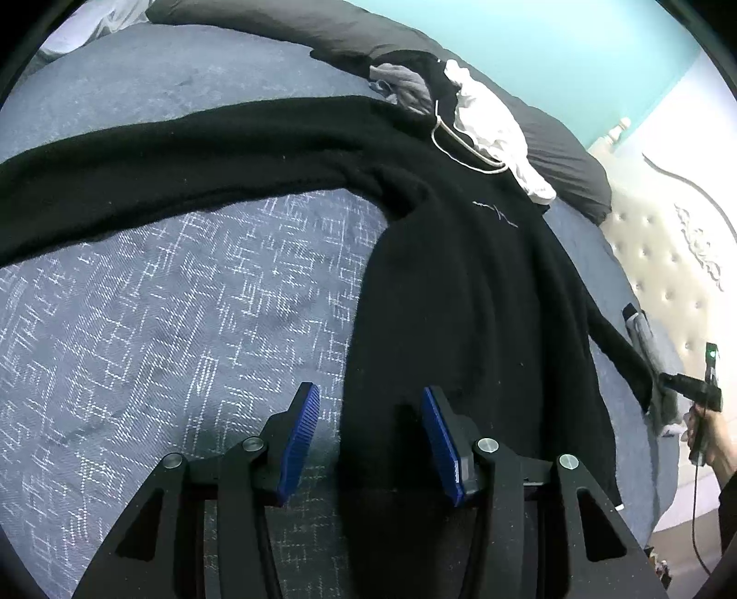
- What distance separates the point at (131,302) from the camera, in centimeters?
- Approx. 11.0 centimeters
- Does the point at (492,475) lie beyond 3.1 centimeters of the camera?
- Yes
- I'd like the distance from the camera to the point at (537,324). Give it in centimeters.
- Approx. 26.8 centimeters
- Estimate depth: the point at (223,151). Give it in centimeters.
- Approx. 16.0 centimeters
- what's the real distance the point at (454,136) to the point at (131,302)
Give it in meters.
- Approx. 0.480 meters
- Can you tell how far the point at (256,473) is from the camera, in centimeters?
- Approx. 6.5 centimeters
